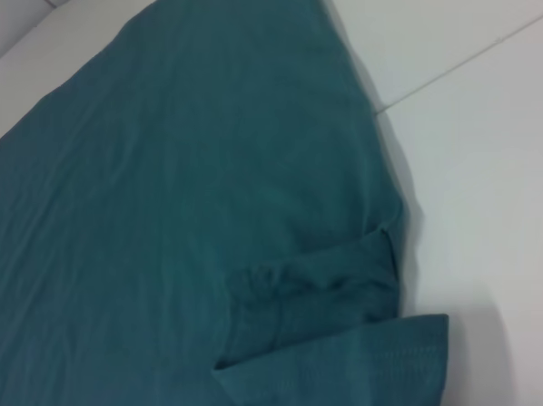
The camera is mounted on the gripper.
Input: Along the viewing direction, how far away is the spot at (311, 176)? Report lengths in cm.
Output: 31.3 cm
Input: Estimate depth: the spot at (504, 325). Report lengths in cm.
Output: 21.2 cm
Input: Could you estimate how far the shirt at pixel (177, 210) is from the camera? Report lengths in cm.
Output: 38.5 cm
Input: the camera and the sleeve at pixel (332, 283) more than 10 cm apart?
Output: yes
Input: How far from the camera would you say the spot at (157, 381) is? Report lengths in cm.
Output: 31.0 cm
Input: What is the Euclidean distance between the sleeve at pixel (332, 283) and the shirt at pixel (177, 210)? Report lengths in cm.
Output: 16.4 cm
